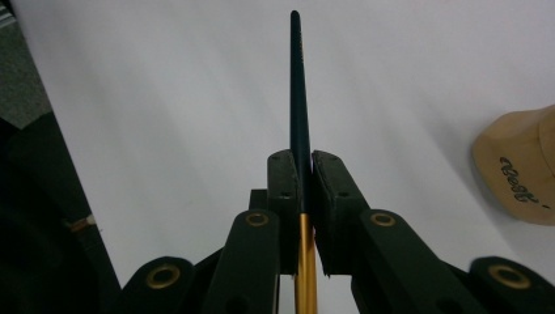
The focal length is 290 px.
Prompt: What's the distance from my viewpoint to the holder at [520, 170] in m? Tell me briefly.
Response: It's roughly 0.183 m from the lens.

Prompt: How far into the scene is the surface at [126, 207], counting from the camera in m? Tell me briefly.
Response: Its depth is about 0.223 m.

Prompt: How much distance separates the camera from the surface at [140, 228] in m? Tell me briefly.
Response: About 0.219 m.

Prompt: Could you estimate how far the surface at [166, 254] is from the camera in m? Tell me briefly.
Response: It's 0.214 m away.

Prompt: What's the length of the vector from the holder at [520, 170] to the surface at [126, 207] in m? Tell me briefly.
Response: They're about 0.281 m apart.

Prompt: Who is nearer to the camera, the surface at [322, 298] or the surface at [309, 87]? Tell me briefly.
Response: The surface at [322, 298] is closest.

